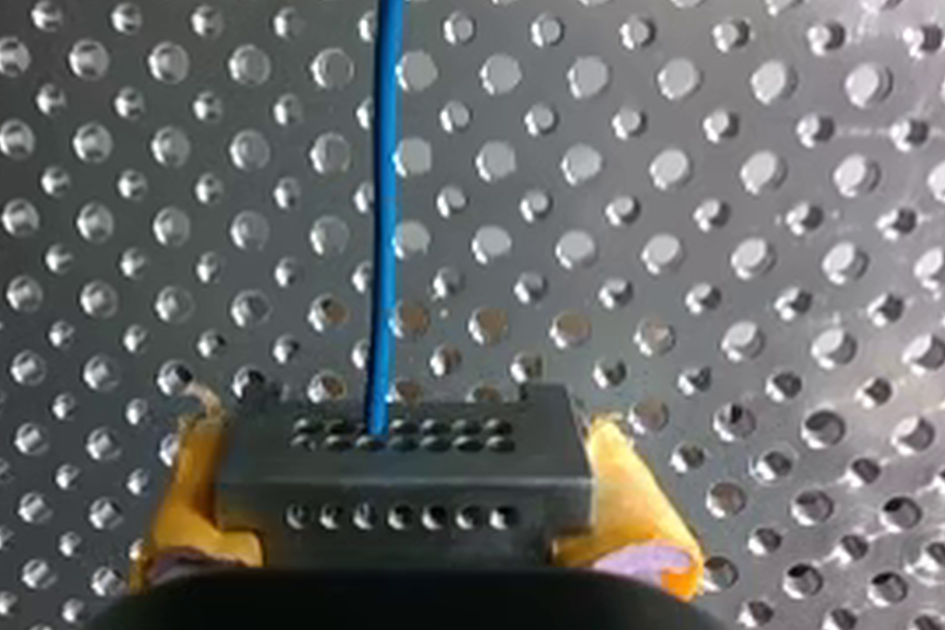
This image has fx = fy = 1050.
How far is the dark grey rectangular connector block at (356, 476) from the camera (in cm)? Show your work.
Real size ≈ 4.0 cm
Endpoints: (218, 476), (589, 476)
Size in pixels = 589 − 218 = 371 px
Depth = focal length × real size ÷ size in pixels = 1050 × 4.0 ÷ 371 = 11.3 cm
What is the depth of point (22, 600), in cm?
29.6
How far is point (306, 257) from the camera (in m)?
0.26
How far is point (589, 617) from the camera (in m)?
0.08
